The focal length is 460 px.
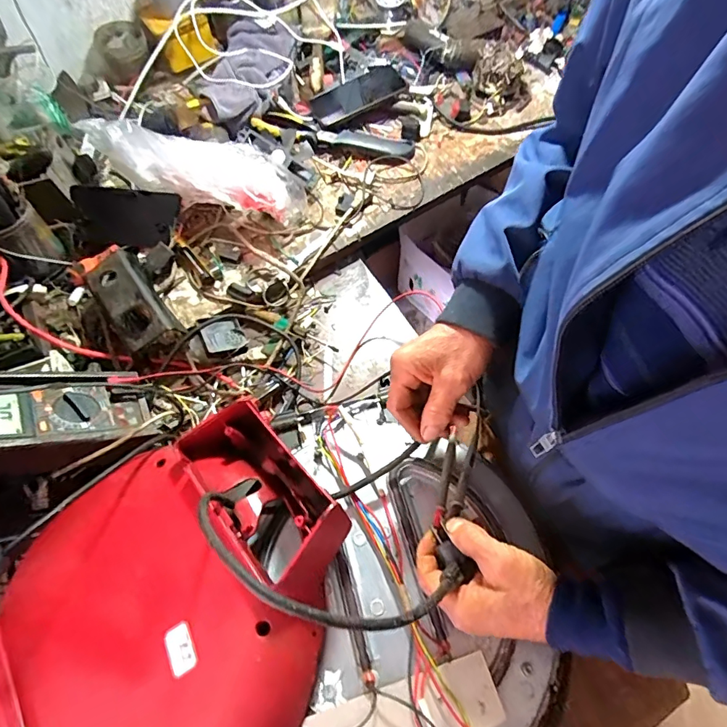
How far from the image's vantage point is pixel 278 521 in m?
0.457

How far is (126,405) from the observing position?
54.1 cm

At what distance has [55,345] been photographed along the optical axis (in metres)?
0.596

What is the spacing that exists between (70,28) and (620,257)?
1.006 m

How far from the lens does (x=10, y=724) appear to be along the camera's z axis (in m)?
0.386

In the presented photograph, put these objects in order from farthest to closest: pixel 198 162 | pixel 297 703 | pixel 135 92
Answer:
1. pixel 135 92
2. pixel 198 162
3. pixel 297 703

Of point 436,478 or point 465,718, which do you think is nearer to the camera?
point 465,718

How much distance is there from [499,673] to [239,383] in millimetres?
426

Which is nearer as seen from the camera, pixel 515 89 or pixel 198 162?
pixel 198 162

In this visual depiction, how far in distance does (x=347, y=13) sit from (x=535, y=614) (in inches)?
41.61

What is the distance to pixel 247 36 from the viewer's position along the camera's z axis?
0.817 metres

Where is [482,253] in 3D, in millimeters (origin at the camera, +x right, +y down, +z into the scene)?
(103, -95, 398)

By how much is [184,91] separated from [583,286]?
0.894 metres

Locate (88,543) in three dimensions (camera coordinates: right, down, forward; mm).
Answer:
(-273, 179, 455)

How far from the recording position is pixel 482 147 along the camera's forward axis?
772mm

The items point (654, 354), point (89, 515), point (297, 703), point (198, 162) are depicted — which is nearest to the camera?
point (654, 354)

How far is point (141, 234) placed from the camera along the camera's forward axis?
0.699m

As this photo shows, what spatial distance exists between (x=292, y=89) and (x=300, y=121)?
0.080 meters

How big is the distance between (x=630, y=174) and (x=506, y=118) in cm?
69.7

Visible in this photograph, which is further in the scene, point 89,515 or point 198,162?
point 198,162

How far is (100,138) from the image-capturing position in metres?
0.663

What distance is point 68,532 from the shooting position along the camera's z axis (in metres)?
0.465

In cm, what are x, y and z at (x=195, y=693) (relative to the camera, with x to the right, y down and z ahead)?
(-13.1, 25.8, 35.8)
